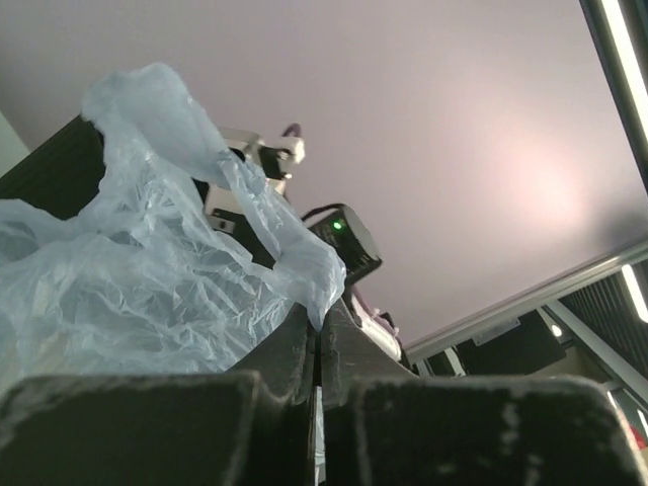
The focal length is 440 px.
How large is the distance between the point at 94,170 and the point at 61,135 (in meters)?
0.070

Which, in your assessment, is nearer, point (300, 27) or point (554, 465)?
point (554, 465)

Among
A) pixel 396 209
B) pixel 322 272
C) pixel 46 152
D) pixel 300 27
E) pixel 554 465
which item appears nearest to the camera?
pixel 554 465

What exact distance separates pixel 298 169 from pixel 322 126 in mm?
91

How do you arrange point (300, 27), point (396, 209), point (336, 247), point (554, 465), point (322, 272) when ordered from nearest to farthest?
1. point (554, 465)
2. point (322, 272)
3. point (336, 247)
4. point (300, 27)
5. point (396, 209)

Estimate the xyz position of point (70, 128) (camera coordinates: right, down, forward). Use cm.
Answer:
(-26.7, -12.1, 45.4)

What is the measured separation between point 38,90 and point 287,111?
0.446 m

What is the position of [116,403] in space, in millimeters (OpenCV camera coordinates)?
(-15, 12, 32)

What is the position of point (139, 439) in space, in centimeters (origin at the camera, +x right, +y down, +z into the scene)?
(-1.3, 1.4, 3.1)

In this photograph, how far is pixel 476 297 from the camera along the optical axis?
88.2 cm

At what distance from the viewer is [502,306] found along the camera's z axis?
2.898 feet

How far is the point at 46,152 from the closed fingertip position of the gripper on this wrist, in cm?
44.9

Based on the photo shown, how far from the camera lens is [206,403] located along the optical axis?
0.032m

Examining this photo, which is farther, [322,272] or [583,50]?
[583,50]

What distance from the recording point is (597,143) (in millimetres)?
789

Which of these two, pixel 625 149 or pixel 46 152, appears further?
pixel 625 149

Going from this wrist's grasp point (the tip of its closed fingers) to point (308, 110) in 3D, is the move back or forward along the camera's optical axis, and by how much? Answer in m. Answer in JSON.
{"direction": "forward", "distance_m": 0.631}

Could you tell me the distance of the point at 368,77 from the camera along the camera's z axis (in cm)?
76.3

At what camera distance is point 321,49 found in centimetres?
75.0

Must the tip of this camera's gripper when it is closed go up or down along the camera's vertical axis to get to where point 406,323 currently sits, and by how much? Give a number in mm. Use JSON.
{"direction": "down", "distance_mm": 149}

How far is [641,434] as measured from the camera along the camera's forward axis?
14.263 feet

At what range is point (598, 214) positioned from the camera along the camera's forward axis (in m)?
0.827

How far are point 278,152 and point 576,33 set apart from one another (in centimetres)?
68.8

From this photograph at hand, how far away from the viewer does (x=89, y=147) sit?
435 mm

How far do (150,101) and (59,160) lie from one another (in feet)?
1.166

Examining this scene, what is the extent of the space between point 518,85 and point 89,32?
0.753m

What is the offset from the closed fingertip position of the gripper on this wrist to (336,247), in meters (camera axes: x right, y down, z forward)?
(0.012, -0.015, 0.210)
